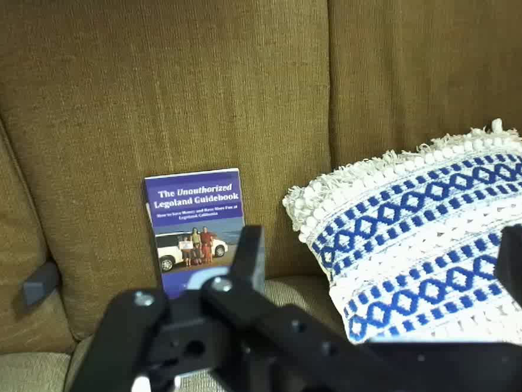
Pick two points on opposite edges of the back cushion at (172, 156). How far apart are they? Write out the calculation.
Actual size ≈ 51.7 cm
Edge pixels: (18, 159), (328, 153)
Size in the image = √((328 − 18)² + (159 − 153)²) = 310 px
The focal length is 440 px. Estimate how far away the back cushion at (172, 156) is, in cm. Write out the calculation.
Depth = focal length × actual size / size in the image = 440 × 51.7 / 310 = 73.4 cm
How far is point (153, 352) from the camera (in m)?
0.094
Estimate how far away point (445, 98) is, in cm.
80.1
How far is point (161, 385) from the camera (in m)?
0.107
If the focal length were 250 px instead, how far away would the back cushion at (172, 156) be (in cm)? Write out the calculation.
Depth = focal length × actual size / size in the image = 250 × 51.7 / 310 = 41.7 cm
